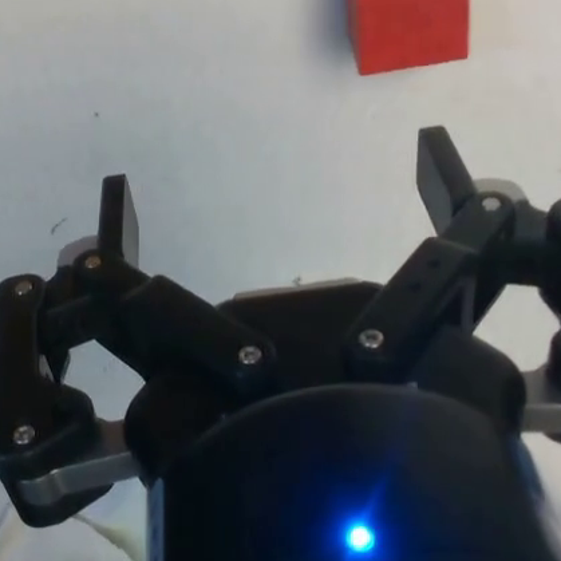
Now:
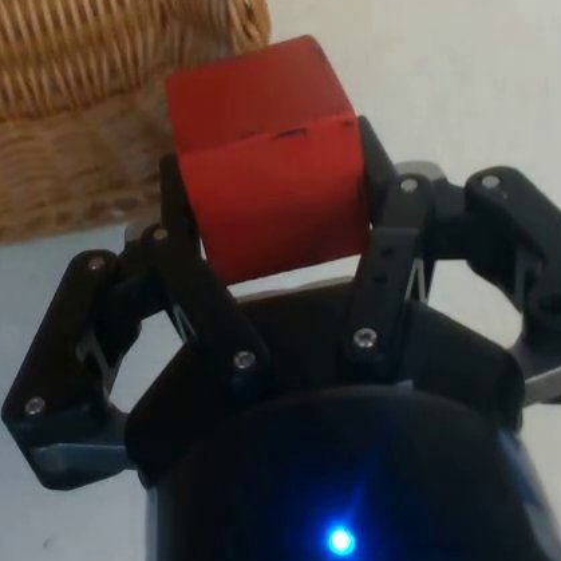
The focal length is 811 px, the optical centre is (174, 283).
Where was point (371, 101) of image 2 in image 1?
out of view
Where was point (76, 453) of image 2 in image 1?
moved
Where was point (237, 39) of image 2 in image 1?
out of view
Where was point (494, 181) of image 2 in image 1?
moved
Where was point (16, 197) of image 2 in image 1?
out of view
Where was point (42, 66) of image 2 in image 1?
out of view
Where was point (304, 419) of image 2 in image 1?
on the gripper
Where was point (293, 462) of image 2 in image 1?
on the gripper
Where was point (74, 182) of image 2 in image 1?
out of view
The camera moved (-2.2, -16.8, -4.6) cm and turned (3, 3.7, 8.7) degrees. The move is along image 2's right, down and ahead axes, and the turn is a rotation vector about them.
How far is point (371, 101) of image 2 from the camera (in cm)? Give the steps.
In image 1: out of view, so can't triangulate
Depth by eye ≈ 37.3 cm
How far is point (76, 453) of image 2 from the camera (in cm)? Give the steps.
In image 1: it moved, so can't triangulate
Depth by eye ≈ 15.7 cm
